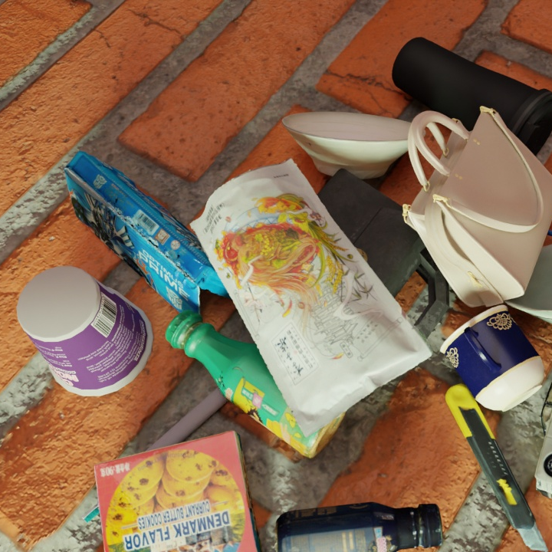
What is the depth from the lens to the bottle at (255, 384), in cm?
75.1
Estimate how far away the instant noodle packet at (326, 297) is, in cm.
71.0
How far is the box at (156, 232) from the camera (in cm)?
83.1
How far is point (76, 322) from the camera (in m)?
0.70
